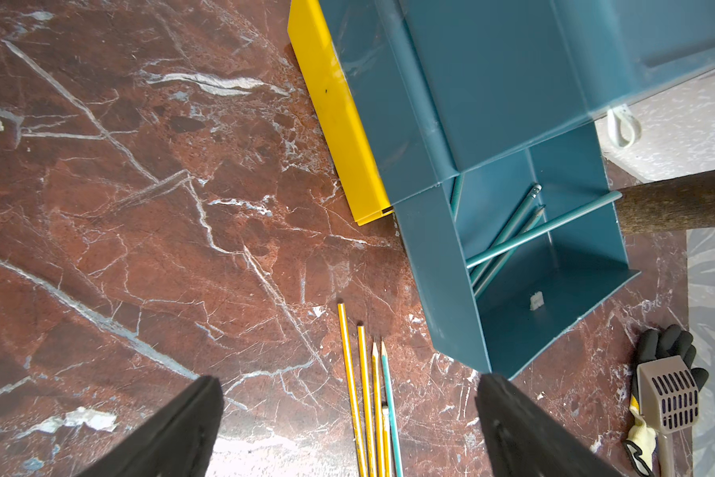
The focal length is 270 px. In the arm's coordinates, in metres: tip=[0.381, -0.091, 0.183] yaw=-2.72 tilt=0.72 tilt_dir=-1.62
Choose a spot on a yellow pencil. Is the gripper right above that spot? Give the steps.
Yellow pencil: pixel (341, 307)
Where the gripper would land: (281, 323)
Error right in the image ≈ 0.059 m
Error up in the image ≈ 0.013 m
Image right, in the arm's axes = (cos(yaw), sin(yaw)) = (cos(-2.72), sin(-2.72)) = (-0.912, -0.409)
Image up, in the arm's axes = (-sin(yaw), cos(yaw)) = (0.409, -0.912)
Move = error right × image right + error up × image up = 0.059 × (-0.912, -0.409) + 0.013 × (0.409, -0.912) = (-0.048, -0.036) m
New position = tip + move = (0.381, -0.091) + (-0.048, -0.036) = (0.333, -0.127) m
Distance to move = √((-0.048)² + (-0.036)²) = 0.060 m
Lined up (within 0.02 m)? 0.060 ≥ 0.02, so no
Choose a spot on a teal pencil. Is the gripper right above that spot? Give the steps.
Teal pencil: pixel (386, 368)
Where the gripper would land: (281, 323)
Error right in the image ≈ 0.110 m
Error up in the image ≈ -0.048 m
Image right, in the arm's axes = (cos(yaw), sin(yaw)) = (cos(-2.72), sin(-2.72)) = (-0.912, -0.409)
Image up, in the arm's axes = (-sin(yaw), cos(yaw)) = (0.409, -0.912)
Move = error right × image right + error up × image up = 0.110 × (-0.912, -0.409) + (-0.048) × (0.409, -0.912) = (-0.120, -0.001) m
New position = tip + move = (0.381, -0.091) + (-0.120, -0.001) = (0.261, -0.092) m
Distance to move = √((-0.120)² + (-0.001)²) = 0.120 m
Lined up (within 0.02 m)? 0.120 ≥ 0.02, so no
